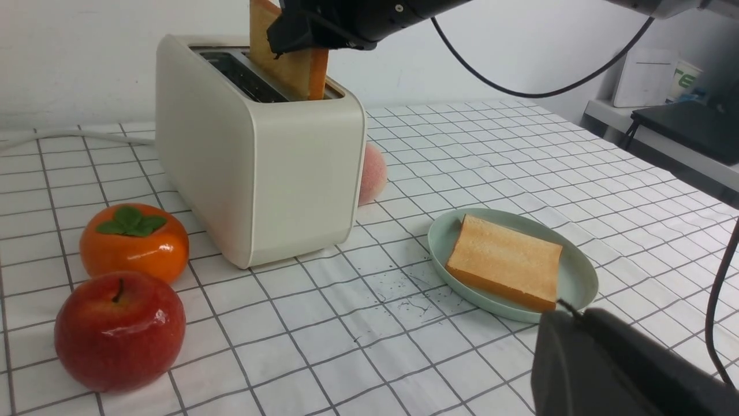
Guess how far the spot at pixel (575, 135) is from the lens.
112.5cm
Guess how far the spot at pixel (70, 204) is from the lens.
54.5cm
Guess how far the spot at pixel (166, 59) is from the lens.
51.4cm
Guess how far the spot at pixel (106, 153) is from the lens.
65.0cm
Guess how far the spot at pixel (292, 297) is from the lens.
48.7cm
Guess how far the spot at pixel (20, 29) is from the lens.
62.6cm
